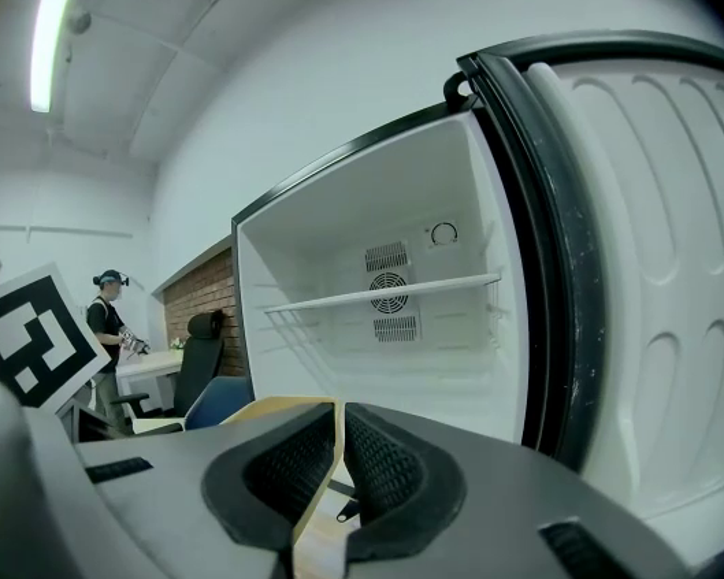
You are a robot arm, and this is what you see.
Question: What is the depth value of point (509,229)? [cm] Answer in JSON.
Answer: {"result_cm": 15.2}

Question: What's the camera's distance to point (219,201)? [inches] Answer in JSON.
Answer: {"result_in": 36.1}

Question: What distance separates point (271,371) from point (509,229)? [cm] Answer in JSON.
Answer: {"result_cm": 40.5}

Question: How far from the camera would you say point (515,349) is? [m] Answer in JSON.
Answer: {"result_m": 0.154}

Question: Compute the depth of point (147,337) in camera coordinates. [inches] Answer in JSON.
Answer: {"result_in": 60.9}

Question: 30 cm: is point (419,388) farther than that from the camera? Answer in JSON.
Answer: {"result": true}

